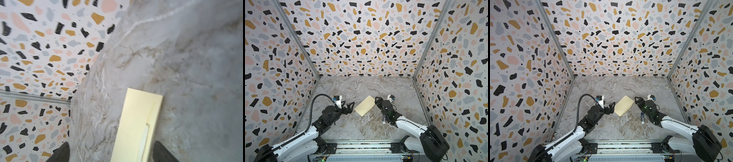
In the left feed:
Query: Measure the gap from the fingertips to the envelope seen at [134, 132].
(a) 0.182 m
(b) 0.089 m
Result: (a)
